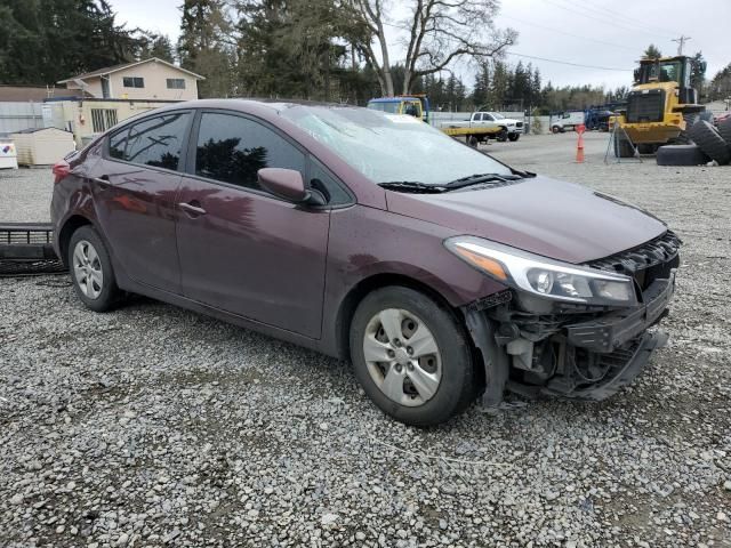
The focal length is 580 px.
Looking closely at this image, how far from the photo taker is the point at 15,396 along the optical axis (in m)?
3.23

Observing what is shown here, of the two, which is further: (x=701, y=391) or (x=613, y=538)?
(x=701, y=391)

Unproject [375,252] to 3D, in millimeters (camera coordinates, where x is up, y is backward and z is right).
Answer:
(101, -2789, 46)

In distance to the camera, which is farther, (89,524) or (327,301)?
(327,301)

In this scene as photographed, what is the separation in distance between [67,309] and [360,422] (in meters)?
2.97

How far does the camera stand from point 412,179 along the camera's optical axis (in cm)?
316

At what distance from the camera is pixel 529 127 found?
180ft

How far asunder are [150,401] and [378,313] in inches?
54.1

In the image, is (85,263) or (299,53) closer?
(85,263)

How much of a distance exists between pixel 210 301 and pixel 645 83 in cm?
2094

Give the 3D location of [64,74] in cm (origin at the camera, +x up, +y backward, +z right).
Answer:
(1964, -5741, -2965)

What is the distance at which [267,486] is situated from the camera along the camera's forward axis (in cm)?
246

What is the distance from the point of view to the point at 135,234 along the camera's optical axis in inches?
158

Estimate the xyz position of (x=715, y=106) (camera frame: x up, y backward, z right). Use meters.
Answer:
(18.40, -64.06, 38.49)

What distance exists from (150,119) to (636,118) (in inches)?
740

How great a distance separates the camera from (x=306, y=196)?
300cm

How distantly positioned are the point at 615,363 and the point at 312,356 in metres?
1.81

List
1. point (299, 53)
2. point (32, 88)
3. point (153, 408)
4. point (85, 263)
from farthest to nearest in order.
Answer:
point (32, 88) → point (299, 53) → point (85, 263) → point (153, 408)

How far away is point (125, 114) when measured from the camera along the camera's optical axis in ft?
96.3

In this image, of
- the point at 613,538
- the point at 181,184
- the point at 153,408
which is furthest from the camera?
the point at 181,184

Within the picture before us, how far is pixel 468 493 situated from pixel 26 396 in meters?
2.45

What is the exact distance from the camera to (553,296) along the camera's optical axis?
7.96 feet

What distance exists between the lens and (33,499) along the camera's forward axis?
7.80 feet
